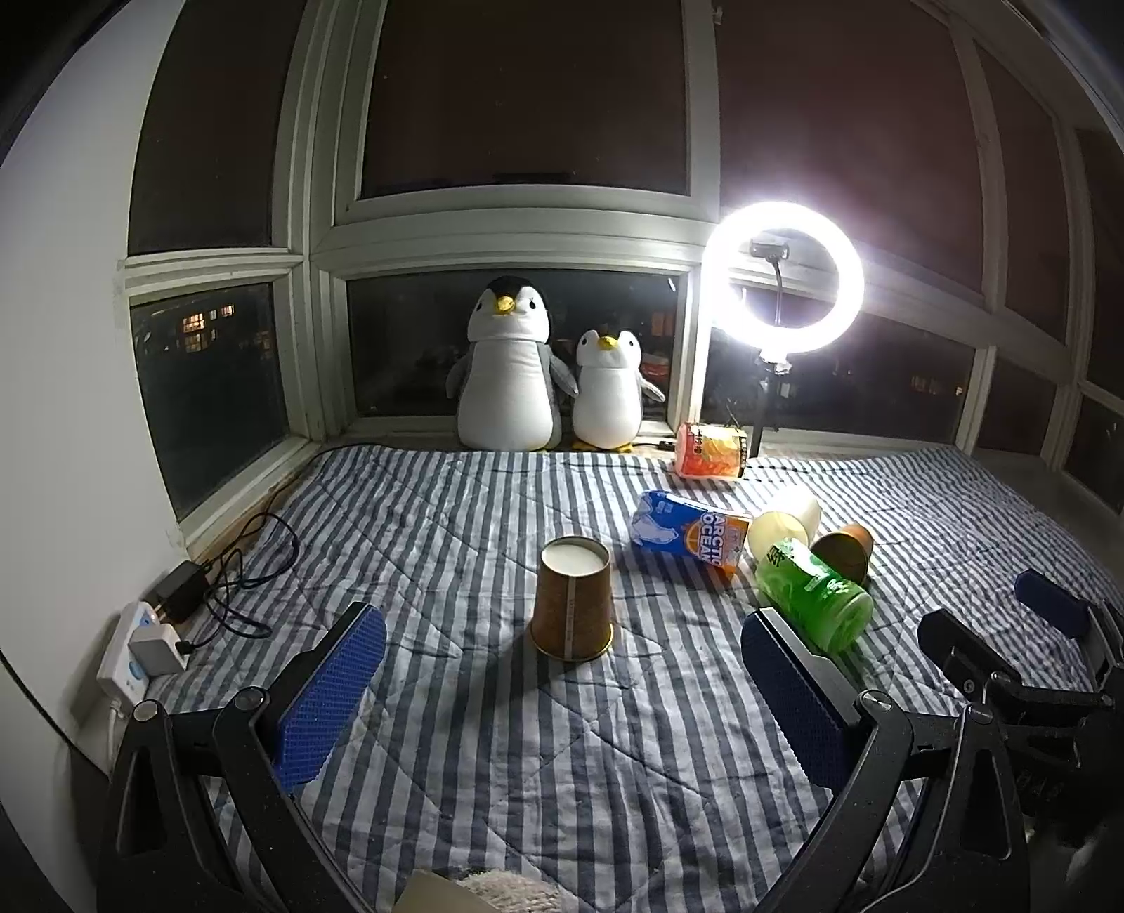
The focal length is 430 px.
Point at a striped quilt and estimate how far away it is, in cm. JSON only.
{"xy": [562, 772], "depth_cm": 24.6}
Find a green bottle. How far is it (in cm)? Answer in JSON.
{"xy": [811, 594], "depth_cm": 34.2}
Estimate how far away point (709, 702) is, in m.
0.298
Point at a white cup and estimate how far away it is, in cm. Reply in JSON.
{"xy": [784, 524], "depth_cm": 42.7}
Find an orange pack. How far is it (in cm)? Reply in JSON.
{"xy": [710, 449], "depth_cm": 60.6}
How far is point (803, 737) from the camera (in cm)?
7.0
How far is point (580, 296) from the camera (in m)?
0.751
